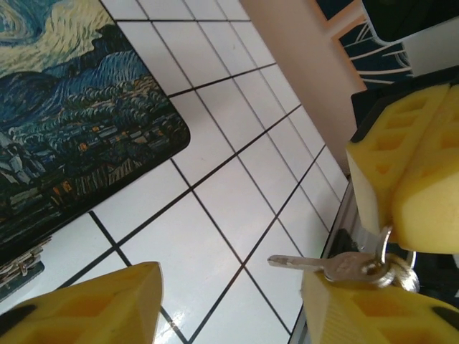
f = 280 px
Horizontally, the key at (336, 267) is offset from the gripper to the right.
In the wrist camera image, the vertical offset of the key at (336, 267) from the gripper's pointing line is 0.015m up.
